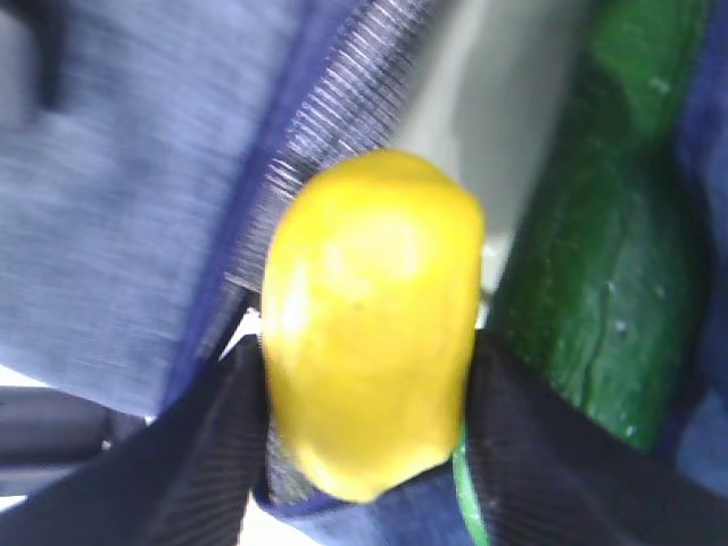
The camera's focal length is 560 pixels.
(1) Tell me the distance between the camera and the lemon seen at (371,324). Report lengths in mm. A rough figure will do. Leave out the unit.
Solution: 104
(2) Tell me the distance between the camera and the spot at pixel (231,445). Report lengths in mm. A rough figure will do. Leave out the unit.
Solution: 96
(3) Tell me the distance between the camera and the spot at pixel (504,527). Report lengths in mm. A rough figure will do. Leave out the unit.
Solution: 95
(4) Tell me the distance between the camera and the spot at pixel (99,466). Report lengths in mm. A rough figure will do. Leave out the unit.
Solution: 74
